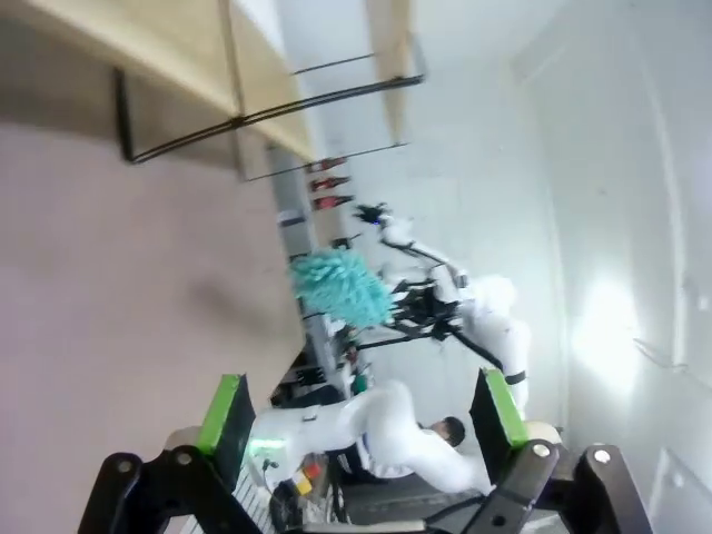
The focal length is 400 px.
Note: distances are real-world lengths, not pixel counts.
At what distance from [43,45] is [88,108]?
0.318 ft

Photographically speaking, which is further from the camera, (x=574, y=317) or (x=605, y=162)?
(x=574, y=317)

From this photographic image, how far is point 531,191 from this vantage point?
295.2cm

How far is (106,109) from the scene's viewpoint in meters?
0.384

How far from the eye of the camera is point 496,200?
2.990 m

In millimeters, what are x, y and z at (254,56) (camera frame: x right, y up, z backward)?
(-139, 296, -485)

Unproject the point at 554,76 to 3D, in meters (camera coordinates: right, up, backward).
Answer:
(1.468, 1.454, -2.488)

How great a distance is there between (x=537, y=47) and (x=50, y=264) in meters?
3.259

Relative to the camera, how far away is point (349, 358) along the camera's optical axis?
5.278 ft

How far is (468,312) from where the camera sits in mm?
859

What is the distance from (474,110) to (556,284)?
1556 mm

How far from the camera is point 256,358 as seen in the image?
0.716 metres

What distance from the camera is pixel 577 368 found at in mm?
2966

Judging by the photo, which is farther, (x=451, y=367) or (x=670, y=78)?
(x=451, y=367)

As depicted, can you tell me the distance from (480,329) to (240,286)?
524 mm

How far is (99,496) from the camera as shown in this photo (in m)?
0.072

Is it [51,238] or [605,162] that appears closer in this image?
[51,238]

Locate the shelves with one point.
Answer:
(268, 90)
